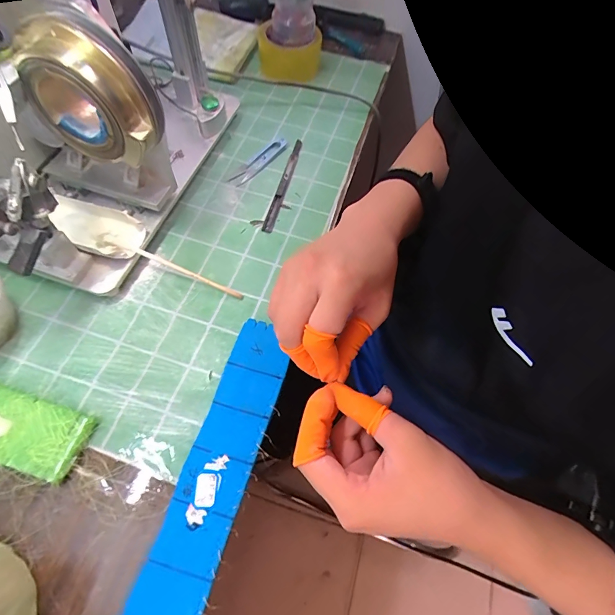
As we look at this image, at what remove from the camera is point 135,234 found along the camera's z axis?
412 millimetres

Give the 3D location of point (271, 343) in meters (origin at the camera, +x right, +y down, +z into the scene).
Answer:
(-0.036, 0.035, 0.372)

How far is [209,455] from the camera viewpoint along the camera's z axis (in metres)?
0.321

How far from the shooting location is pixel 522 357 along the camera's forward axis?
0.846 feet

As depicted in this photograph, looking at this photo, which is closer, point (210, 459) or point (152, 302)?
point (210, 459)

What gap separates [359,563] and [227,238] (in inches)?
31.50

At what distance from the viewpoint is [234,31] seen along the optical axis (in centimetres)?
62.4

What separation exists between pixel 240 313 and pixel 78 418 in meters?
0.174

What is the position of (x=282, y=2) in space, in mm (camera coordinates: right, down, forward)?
(-36, -437, 540)

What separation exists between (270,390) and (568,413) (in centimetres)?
22.9

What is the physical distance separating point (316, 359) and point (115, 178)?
0.321 m

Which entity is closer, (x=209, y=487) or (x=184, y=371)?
(x=209, y=487)

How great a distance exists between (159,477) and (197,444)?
0.137ft

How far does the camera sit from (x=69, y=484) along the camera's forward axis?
1.036ft

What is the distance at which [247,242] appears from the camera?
444 millimetres

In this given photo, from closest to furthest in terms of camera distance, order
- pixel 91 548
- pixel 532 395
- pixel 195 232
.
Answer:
pixel 532 395
pixel 91 548
pixel 195 232

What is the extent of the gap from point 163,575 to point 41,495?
12.5 centimetres

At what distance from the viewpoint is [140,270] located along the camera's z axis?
414 mm

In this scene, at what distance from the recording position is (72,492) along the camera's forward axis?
1.030 feet

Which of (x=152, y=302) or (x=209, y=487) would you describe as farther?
(x=152, y=302)

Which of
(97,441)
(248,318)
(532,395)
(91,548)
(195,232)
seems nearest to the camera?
(532,395)

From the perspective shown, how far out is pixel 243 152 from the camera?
1.684 ft

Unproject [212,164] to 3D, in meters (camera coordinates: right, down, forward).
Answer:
(-0.125, -0.188, 0.496)
